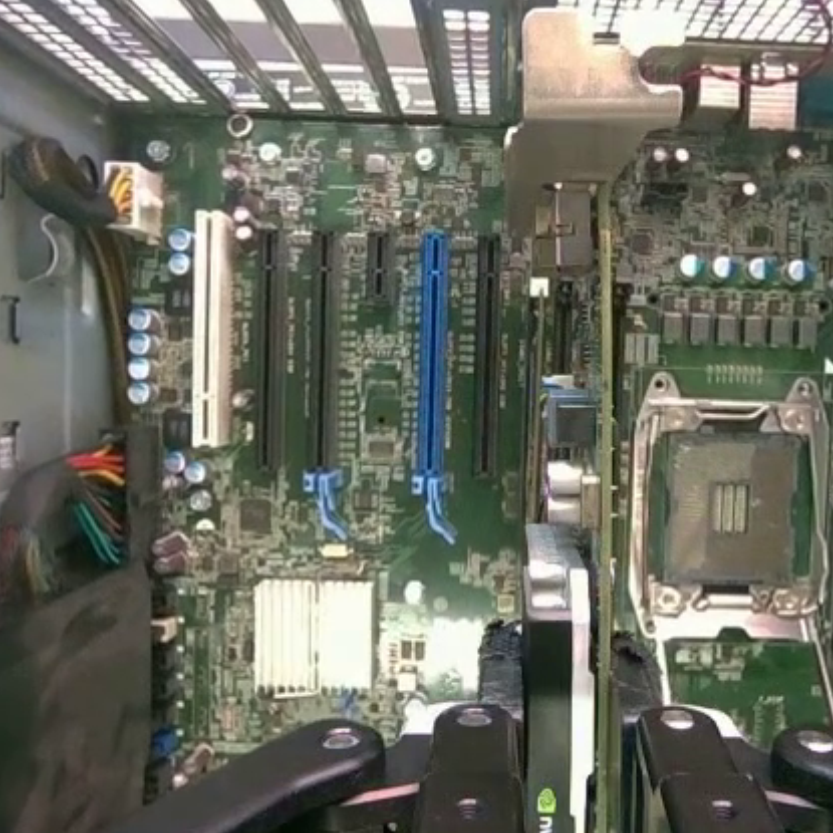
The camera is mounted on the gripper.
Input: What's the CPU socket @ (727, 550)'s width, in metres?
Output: 0.075 m.
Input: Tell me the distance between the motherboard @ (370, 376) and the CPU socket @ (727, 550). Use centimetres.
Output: 15.3 cm.
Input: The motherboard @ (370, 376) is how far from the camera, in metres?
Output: 0.301 m.
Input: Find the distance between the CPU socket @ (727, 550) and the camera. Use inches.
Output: 12.1 in.
